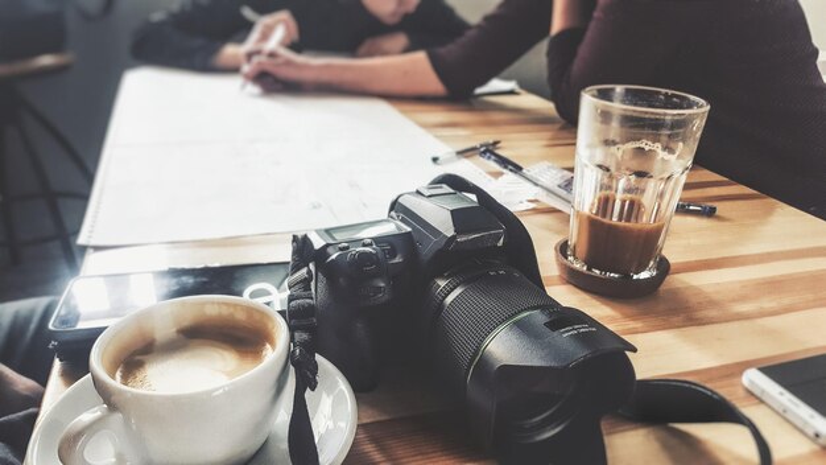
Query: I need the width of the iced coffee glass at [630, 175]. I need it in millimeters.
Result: Approximately 82 millimeters.
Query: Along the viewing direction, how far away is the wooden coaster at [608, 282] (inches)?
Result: Maybe 28 inches.
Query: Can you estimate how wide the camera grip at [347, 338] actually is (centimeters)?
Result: Around 4 centimeters across.
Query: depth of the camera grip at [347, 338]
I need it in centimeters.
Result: Around 59 centimeters.
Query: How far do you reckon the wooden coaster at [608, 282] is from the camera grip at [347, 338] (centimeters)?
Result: About 22 centimeters apart.
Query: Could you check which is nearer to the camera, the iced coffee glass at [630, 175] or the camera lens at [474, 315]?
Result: I'd say the camera lens.
